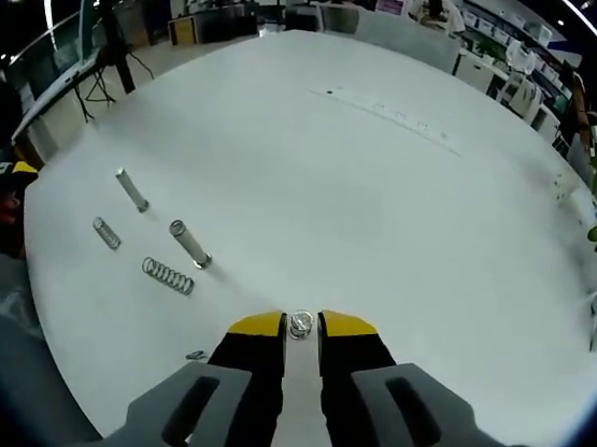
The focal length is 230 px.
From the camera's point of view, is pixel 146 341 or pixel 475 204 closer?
pixel 146 341

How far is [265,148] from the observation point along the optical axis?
10.53 inches

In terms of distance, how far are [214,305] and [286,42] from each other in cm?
83.1

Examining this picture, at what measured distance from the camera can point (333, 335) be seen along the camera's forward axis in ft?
0.280

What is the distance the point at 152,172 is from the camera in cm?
24.4

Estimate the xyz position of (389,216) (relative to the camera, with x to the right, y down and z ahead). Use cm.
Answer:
(9.2, -0.7, 21.7)

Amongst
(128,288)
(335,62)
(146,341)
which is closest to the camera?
(146,341)

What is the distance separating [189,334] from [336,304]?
4.64 inches

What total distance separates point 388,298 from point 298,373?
93mm

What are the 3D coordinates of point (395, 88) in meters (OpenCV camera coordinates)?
(0.218, -0.299, 0.413)

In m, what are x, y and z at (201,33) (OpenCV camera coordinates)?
(-2.014, -3.956, 3.214)

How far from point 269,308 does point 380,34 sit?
1.100m

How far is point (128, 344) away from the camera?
135 mm

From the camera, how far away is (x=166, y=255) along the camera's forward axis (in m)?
0.185

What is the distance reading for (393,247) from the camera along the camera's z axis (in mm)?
198

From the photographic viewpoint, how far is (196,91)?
1.227ft

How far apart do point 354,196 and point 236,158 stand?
14.3 cm

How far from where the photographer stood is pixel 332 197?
22.8 centimetres

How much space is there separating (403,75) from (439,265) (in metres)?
0.561

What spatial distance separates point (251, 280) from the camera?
177 mm

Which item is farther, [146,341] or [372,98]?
[372,98]

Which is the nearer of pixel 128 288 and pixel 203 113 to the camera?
pixel 128 288

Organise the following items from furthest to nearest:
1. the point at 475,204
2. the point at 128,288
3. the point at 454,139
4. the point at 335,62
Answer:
the point at 335,62, the point at 454,139, the point at 475,204, the point at 128,288
